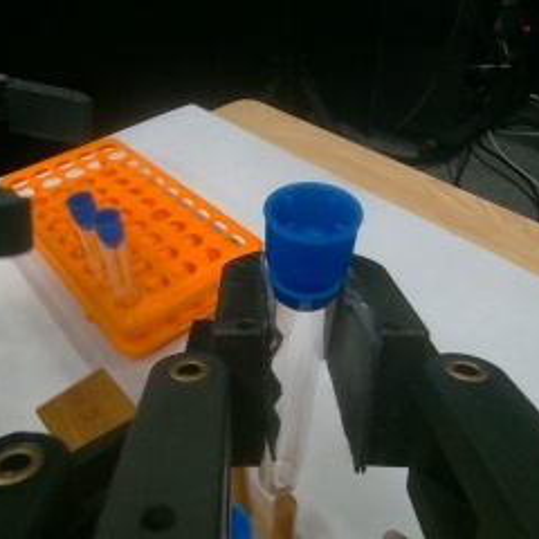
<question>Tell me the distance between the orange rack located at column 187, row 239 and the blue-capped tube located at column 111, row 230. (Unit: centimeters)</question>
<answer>10.5</answer>
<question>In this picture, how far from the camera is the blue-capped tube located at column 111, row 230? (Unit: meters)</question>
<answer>0.272</answer>
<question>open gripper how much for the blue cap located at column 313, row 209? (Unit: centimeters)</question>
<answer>1.3</answer>
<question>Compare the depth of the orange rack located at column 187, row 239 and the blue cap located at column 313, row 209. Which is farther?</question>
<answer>orange rack</answer>
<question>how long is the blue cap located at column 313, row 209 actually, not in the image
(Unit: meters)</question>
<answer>0.020</answer>
